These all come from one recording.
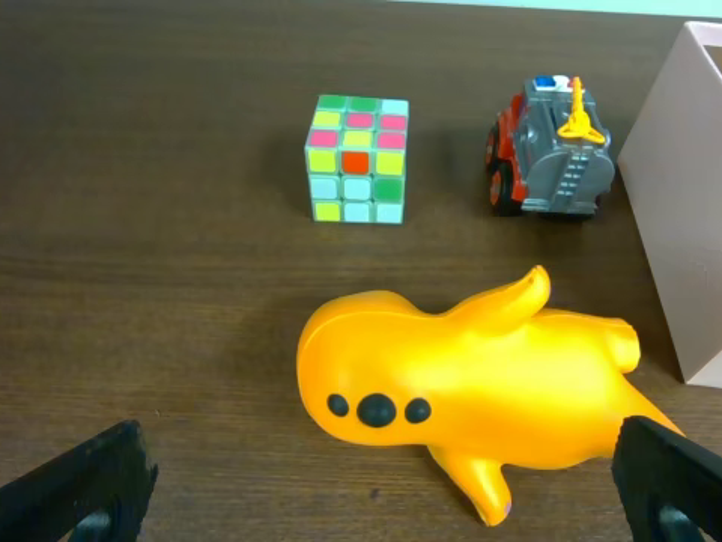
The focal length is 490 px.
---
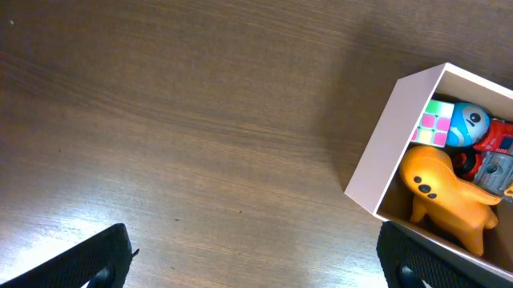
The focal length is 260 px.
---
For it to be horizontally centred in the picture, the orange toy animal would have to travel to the left.
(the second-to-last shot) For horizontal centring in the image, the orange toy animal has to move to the left.
